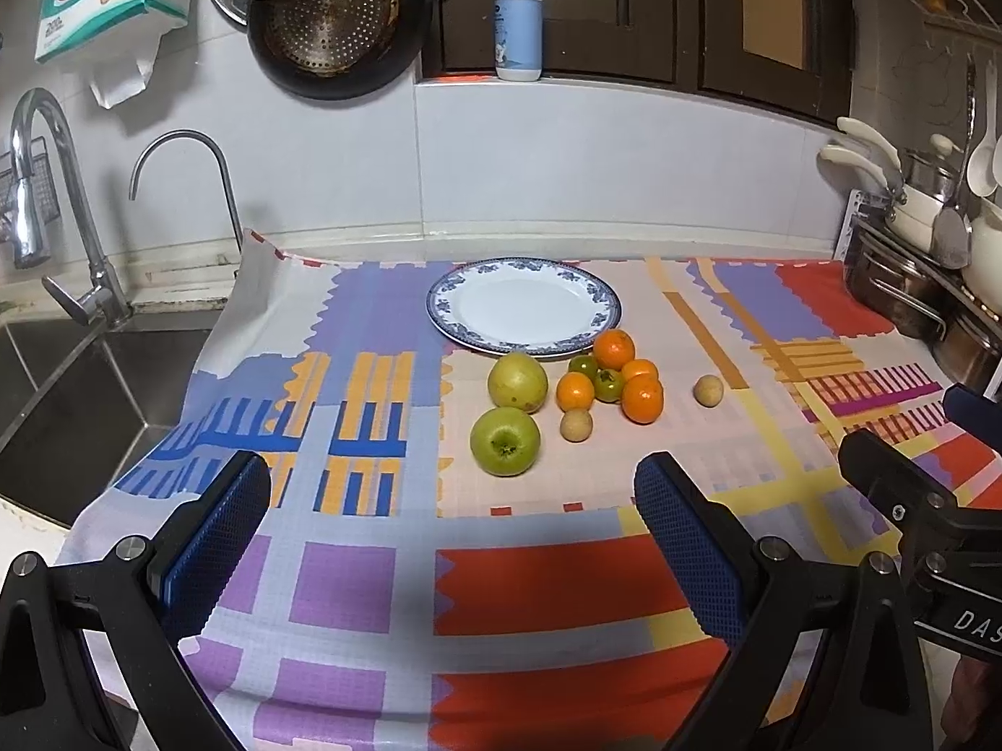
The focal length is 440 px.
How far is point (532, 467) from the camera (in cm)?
31.6
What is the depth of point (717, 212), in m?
0.560
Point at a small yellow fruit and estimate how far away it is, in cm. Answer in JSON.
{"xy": [708, 391], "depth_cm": 34.7}
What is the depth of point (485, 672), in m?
0.188
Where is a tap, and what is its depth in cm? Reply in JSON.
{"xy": [178, 133], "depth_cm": 38.4}
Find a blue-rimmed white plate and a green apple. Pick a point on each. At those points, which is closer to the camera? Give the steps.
Blue-rimmed white plate: pixel (543, 309), depth ≈ 49.9 cm
Green apple: pixel (503, 439), depth ≈ 29.4 cm
Depths: 29.4 < 49.9
Closer to the camera: green apple
